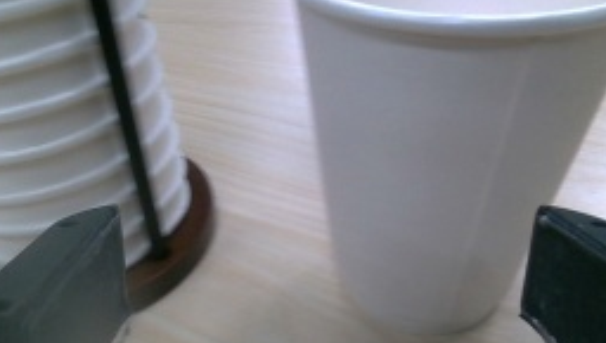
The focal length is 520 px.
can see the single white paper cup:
yep
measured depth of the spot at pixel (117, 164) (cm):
16
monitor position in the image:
monitor not visible
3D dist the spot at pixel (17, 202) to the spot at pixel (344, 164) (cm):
10
